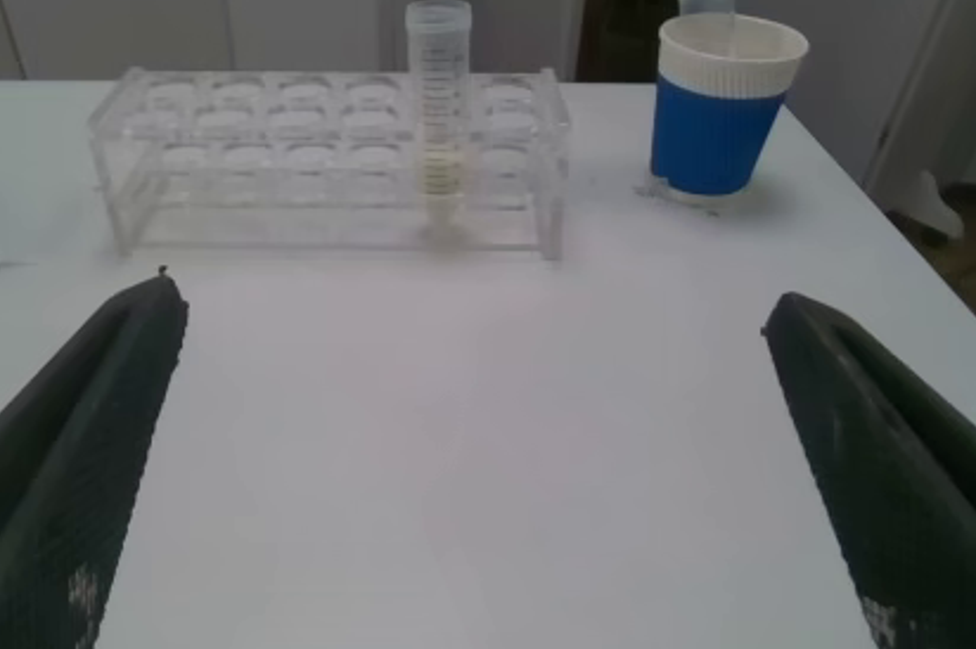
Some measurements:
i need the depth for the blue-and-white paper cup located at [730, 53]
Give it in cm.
About 43.5 cm from the camera.
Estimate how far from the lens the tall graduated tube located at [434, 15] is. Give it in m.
The tall graduated tube located at [434, 15] sits about 0.360 m away.
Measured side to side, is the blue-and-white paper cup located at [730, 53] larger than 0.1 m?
no
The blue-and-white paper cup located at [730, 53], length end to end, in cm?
10.4 cm.
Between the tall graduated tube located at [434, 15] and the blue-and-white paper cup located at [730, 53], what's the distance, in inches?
roughly 7.4 in
